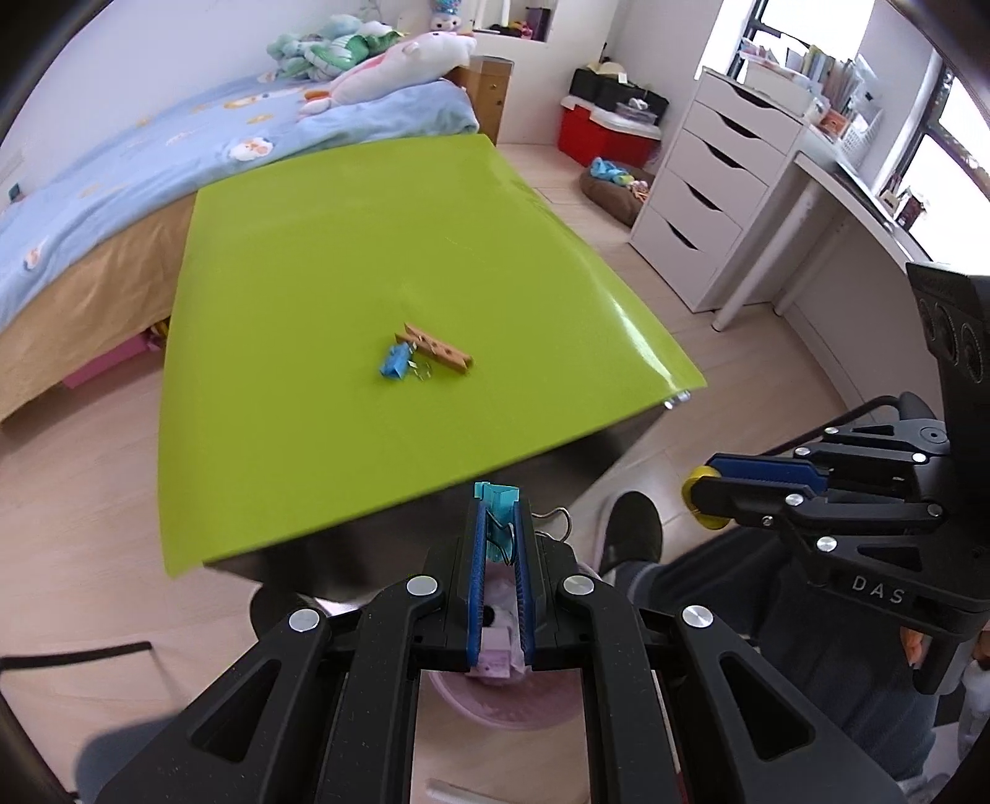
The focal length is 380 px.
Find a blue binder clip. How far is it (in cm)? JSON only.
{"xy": [394, 362], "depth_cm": 25.9}
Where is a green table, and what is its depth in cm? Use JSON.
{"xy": [371, 247], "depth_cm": 33.4}
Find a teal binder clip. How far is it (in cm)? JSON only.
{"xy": [495, 498], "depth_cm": 12.2}
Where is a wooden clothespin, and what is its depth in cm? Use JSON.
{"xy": [439, 349], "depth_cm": 26.6}
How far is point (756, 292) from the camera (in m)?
1.05
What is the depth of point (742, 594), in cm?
25.7
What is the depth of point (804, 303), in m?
1.05
